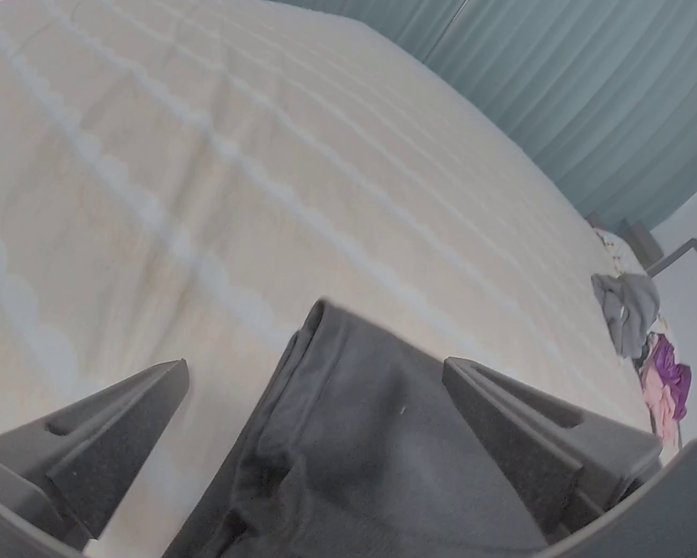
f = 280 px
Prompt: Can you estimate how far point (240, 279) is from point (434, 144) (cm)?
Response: 36.2 cm

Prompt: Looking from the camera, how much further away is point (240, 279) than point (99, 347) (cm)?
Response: 4.9 cm

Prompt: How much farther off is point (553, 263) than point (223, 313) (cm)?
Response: 29.7 cm

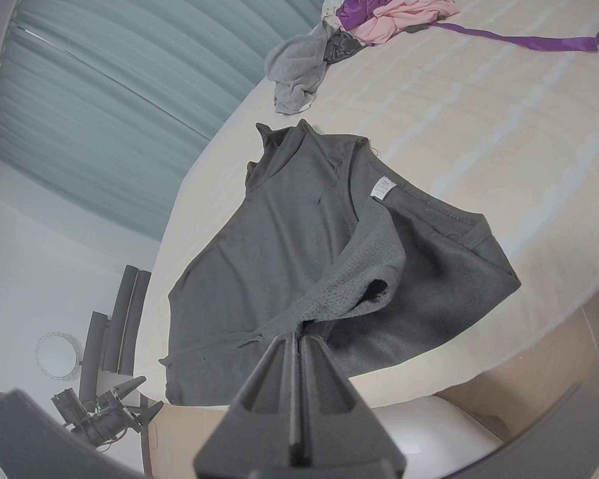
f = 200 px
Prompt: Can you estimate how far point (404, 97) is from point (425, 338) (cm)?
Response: 28.0 cm

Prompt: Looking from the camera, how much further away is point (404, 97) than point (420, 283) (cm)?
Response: 8.3 cm

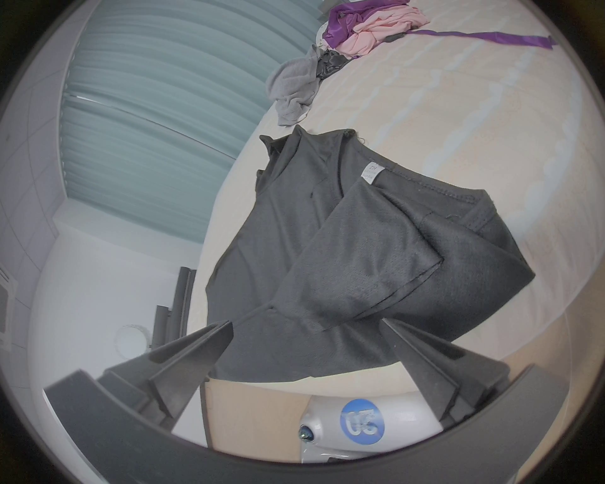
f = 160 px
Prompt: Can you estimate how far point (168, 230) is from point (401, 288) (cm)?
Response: 286.2 cm

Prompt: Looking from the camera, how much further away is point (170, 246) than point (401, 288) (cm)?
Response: 201.6 cm

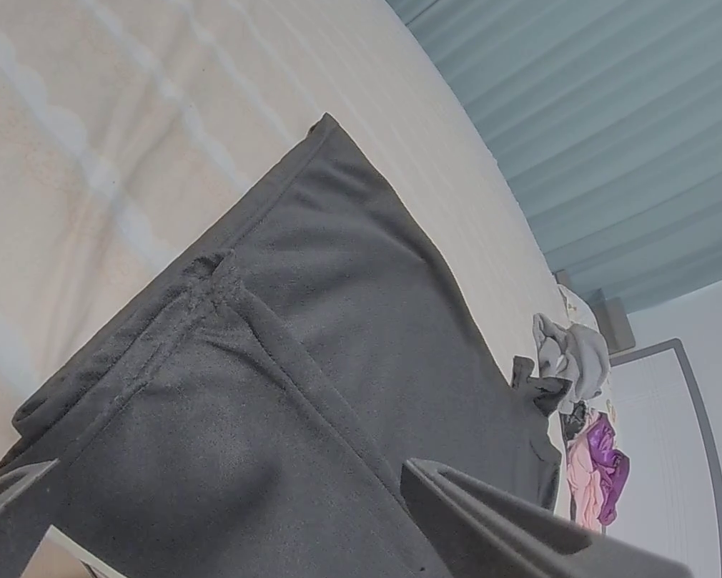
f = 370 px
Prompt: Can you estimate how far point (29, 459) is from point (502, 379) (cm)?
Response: 45.7 cm

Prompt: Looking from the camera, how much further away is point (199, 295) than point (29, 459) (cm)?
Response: 6.7 cm

